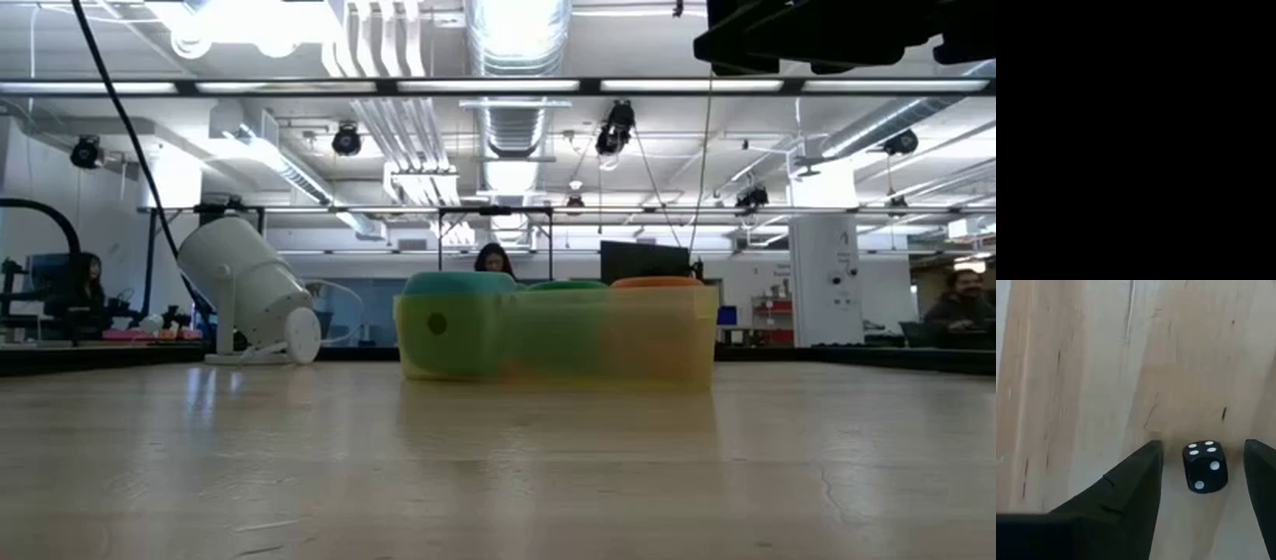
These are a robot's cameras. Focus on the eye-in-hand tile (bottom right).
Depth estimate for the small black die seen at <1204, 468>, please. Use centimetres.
About 10.6 centimetres
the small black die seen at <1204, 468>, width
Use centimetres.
About 1.5 centimetres
